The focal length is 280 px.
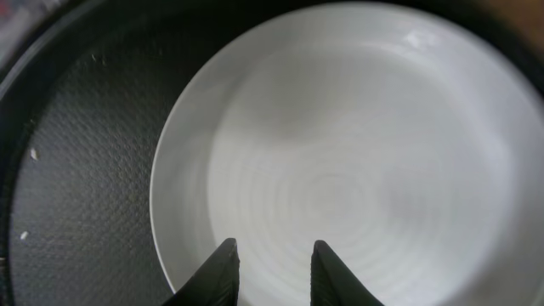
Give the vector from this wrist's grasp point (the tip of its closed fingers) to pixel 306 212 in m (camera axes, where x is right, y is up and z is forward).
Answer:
(0.021, 0.001, 0.060)

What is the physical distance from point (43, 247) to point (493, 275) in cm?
27.1

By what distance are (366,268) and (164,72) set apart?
0.529 ft

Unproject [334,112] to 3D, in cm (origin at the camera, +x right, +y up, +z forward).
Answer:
(3.5, 2.1, 14.9)

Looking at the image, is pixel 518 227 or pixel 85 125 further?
pixel 85 125

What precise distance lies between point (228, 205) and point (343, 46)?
4.25 inches

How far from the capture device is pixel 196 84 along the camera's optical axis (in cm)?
14.6

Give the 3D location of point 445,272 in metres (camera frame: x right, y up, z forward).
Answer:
(0.093, -0.063, 0.144)

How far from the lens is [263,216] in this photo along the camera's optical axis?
158mm

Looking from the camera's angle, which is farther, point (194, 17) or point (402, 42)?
point (194, 17)

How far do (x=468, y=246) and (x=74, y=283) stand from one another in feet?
0.78

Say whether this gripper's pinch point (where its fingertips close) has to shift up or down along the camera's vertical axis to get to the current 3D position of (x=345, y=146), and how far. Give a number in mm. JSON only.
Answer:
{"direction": "up", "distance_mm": 38}

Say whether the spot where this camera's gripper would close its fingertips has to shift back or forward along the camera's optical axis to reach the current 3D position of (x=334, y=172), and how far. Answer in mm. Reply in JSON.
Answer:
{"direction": "forward", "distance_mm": 56}

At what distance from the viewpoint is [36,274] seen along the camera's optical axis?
0.18m

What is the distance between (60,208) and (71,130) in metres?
0.05

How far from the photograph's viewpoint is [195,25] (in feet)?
0.52

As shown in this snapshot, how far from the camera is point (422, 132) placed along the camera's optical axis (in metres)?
0.14

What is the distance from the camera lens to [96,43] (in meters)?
0.17

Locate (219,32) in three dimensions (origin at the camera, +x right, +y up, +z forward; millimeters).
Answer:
(-29, 68, 157)

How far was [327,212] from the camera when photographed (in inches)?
6.02

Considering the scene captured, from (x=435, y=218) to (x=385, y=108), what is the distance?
0.06 metres

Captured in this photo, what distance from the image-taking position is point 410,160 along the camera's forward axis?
14.3cm

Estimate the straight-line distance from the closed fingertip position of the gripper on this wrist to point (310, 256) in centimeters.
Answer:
6.9

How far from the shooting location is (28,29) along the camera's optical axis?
0.519 feet

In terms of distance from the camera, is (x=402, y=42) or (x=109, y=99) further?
(x=109, y=99)
